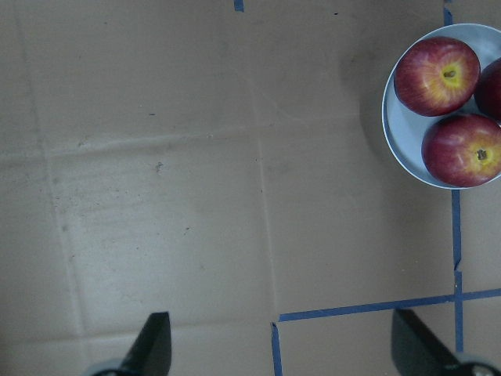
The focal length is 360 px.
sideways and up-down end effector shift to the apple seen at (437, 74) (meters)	right 0.165, up 0.148
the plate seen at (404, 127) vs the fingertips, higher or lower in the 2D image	higher
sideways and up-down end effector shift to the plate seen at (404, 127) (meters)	right 0.161, up 0.102
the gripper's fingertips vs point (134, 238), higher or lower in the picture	lower
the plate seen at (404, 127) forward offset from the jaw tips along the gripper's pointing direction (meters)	0.272
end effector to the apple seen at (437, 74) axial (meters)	0.208
